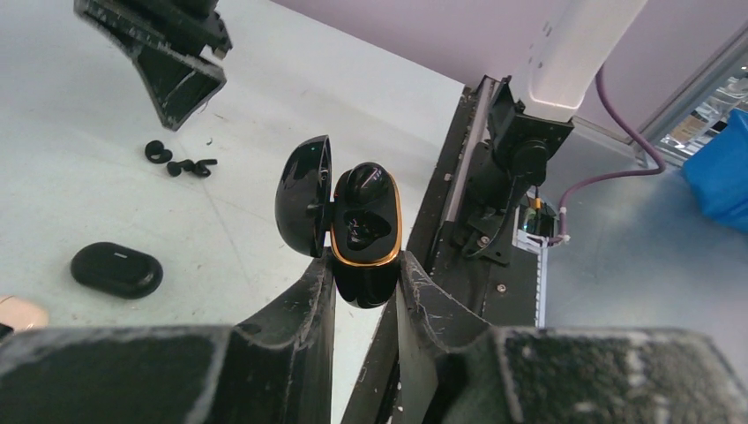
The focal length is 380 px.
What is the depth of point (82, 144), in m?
0.383
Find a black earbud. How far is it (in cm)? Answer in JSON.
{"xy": [160, 155], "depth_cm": 39.9}
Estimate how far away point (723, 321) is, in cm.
46.3
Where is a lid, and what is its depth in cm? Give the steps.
Location: (304, 185)
Opposite edges: (276, 193), (329, 196)
Size in pixels = √((329 − 276)² + (196 − 193)²) = 53 px
Actual size ≈ 1.6 cm
Distance = focal length × actual size / size in pixels = 380 × 1.6 / 53 = 11.5 cm
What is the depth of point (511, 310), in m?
0.388
